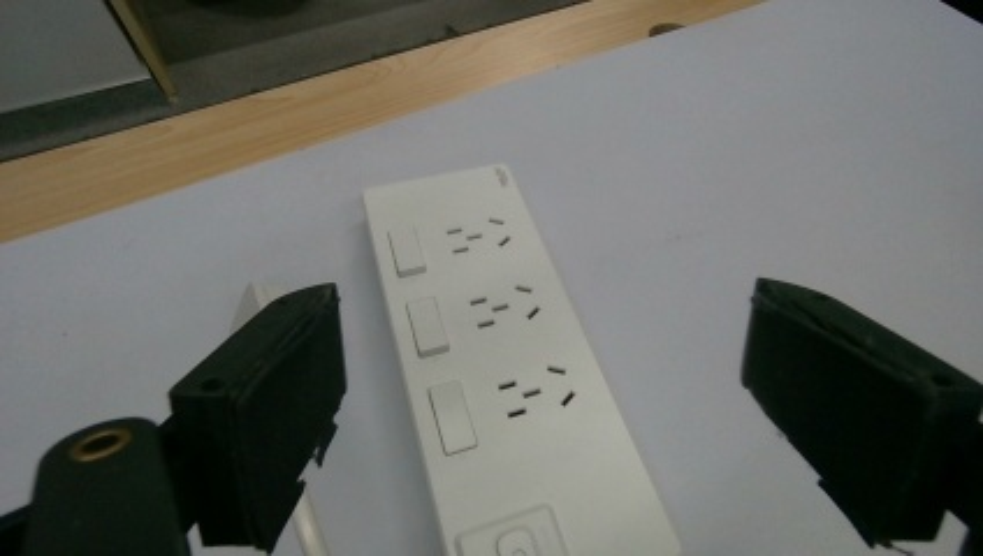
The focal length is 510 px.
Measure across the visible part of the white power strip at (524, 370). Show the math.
Real size: about 8.3 cm
Edge pixels: (411, 398), (591, 354)
Size in the image = sqrt((591 - 411)^2 + (398 - 354)^2) = 185 px
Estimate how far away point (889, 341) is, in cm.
7.1
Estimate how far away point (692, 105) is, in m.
0.37
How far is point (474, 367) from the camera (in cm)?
22.3
